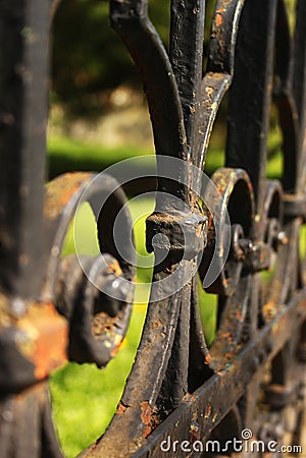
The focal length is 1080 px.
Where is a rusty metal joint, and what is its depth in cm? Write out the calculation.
Position in the image: (176, 233)
Edges: (146, 232), (206, 234)
Size in the image = √((206 − 146)² + (234 − 232)²) = 60 px
Real size ≈ 4.5 cm
Depth = focal length × real size ÷ size in the image = 1080 × 4.5 ÷ 60 = 81.0 cm
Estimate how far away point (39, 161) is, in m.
0.613
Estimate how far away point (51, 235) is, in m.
0.642
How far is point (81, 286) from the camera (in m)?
0.671
